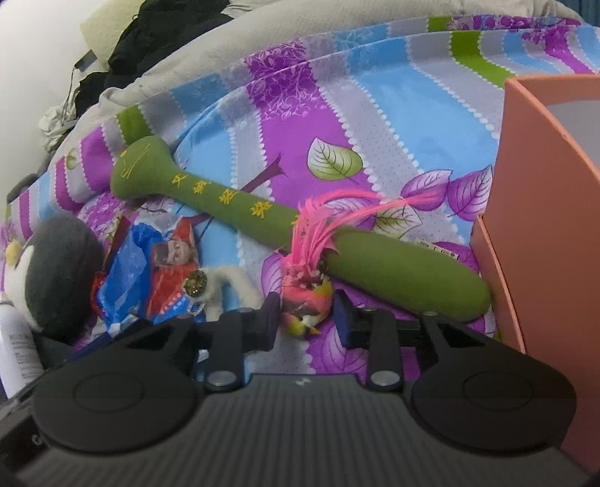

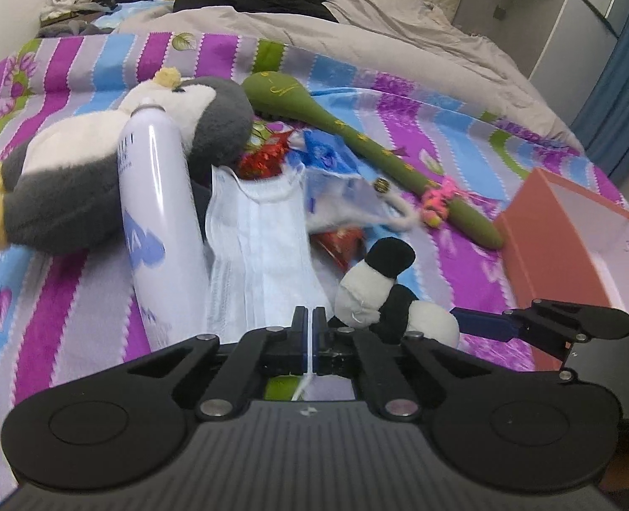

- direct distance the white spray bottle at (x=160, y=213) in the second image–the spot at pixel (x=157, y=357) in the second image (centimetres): 15
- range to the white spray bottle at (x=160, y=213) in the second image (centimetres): 20
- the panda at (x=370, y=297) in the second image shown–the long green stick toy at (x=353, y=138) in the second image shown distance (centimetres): 26
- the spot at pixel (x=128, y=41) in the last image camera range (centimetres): 39
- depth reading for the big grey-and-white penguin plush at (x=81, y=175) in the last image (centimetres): 19
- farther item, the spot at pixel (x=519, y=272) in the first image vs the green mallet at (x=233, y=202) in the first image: green mallet at (x=233, y=202) in the first image
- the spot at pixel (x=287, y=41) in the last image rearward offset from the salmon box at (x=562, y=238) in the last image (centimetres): 20
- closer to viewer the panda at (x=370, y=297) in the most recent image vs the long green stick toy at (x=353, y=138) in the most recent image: panda
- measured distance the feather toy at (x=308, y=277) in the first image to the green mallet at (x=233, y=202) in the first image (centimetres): 10
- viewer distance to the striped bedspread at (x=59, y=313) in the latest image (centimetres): 21
